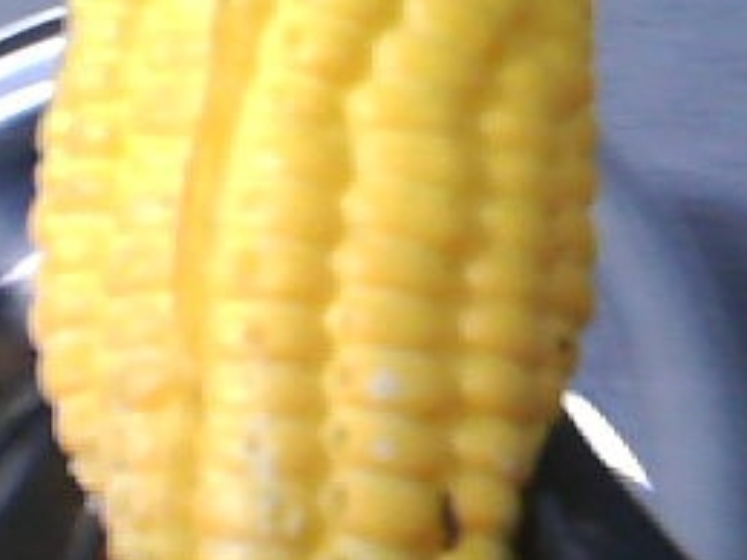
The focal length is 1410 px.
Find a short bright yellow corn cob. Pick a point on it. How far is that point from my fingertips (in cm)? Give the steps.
Where the fingertips would meet: at (267, 489), depth ≈ 11.7 cm
Short bright yellow corn cob: at (315, 186), depth ≈ 8.5 cm
Forward = object depth - fingertip depth = 8.5 - 11.7 = -3.2 cm
Right of the fingertips ≈ 0.3 cm
Down from the fingertips ≈ -2.7 cm
Straight-line distance = sqrt(forward^2 + right^2 + down^2) = sqrt((-3.2)^2 + 0.3^2 + (-2.7)^2) = 4.2 cm
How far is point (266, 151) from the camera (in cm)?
8.6
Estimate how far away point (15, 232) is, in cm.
34.7
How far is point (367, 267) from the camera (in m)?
0.084
